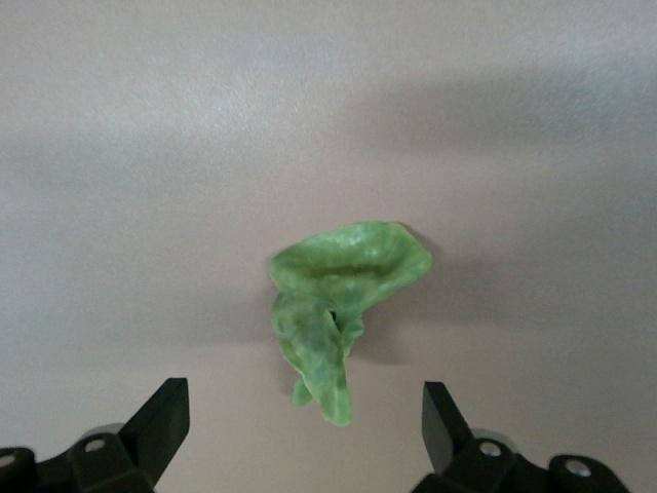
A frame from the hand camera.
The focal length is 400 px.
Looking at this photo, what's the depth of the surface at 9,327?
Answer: 258 millimeters.
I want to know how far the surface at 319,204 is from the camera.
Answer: 208 millimeters.
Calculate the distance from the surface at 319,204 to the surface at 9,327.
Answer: 223 millimeters.
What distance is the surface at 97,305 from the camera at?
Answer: 245 millimeters.
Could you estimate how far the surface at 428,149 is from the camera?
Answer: 193 millimeters.
